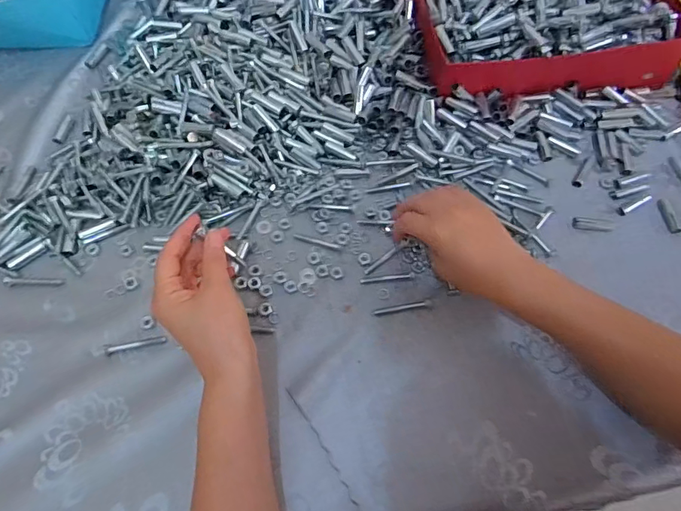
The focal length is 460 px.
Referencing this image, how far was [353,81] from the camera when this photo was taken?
557 mm

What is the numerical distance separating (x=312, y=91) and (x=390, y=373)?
347mm

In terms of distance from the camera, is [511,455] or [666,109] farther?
[666,109]

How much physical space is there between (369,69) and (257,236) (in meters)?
0.241

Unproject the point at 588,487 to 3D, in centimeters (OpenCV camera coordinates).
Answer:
(21.2, 19.8, 39.6)

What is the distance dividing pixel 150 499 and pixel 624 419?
0.420 meters

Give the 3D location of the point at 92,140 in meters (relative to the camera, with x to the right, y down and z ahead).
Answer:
(-0.290, -0.134, 0.543)

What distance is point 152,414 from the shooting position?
0.419 meters

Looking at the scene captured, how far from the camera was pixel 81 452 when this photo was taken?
1.336ft

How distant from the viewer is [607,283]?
48.3 cm

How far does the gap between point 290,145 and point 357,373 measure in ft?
0.876

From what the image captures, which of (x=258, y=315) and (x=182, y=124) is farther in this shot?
(x=182, y=124)

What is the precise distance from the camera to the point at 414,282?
476mm

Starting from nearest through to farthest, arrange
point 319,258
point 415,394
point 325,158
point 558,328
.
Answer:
point 558,328, point 415,394, point 319,258, point 325,158

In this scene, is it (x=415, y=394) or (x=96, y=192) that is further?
(x=96, y=192)

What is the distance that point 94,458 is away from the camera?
1.327ft

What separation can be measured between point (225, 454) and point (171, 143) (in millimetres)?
336

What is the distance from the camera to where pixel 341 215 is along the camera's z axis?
19.99 inches

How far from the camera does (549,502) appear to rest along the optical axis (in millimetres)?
390

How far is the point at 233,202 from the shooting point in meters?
0.519

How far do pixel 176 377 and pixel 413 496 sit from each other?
0.777 feet

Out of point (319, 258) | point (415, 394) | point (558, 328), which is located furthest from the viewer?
point (319, 258)

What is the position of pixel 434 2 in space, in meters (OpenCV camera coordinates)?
(0.112, -0.300, 0.551)
